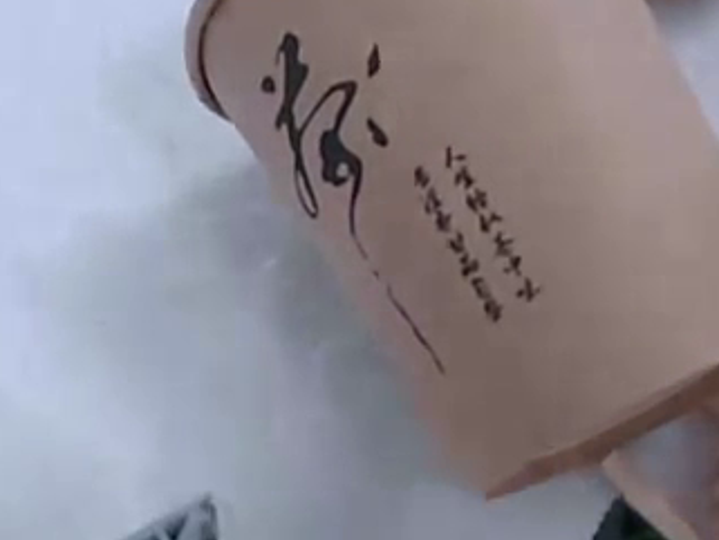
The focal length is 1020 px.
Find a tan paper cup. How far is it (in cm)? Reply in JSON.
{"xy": [428, 43], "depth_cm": 12.6}
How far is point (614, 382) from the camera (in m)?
0.117
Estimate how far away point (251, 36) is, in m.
0.139
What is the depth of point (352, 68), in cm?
13.0
